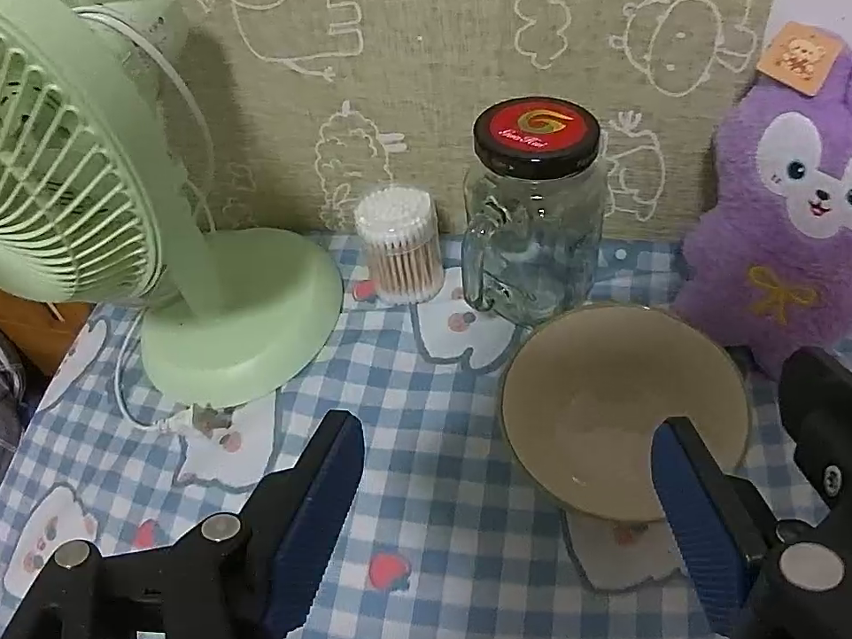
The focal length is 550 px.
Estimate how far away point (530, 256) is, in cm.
32.3
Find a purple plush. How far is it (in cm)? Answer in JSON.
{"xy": [819, 185], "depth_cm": 27.0}
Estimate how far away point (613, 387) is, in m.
0.297
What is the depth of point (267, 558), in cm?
7.1
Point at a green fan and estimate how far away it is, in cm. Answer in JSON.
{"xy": [91, 214], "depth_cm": 17.4}
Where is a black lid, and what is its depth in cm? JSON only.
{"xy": [530, 137], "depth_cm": 29.0}
